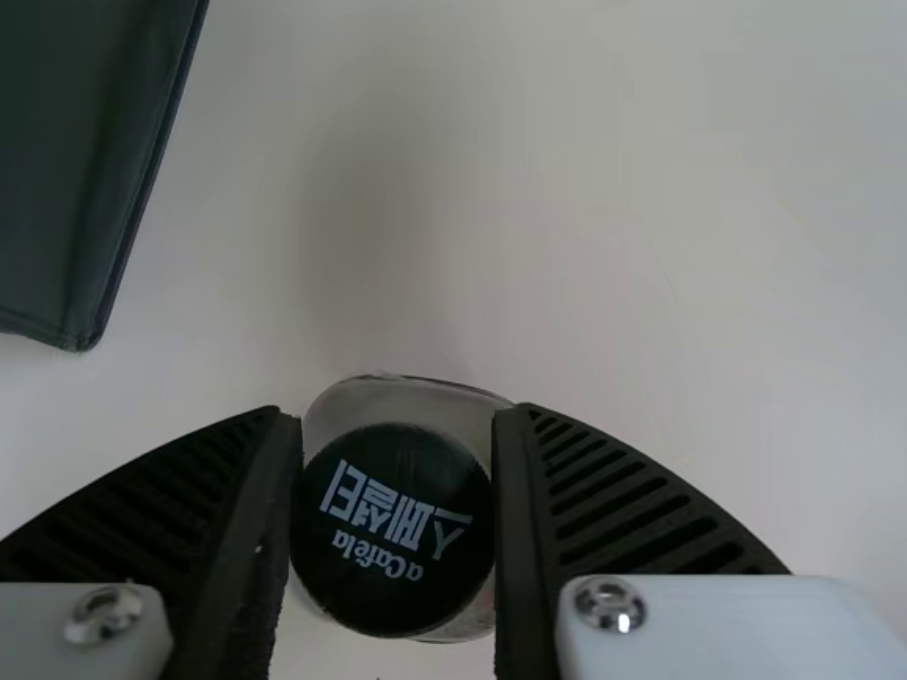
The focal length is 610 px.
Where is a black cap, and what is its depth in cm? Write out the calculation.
Location: (394, 506)
Edges: (392, 424), (392, 636)
Size in the image = 636 - 424 = 212 px
Physical size ~ 3.9 cm
Distance = focal length * physical size / size in the image = 610 * 3.9 / 212 = 11.2 cm
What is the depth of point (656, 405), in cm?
26.2
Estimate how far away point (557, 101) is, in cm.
28.8
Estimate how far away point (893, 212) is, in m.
0.260
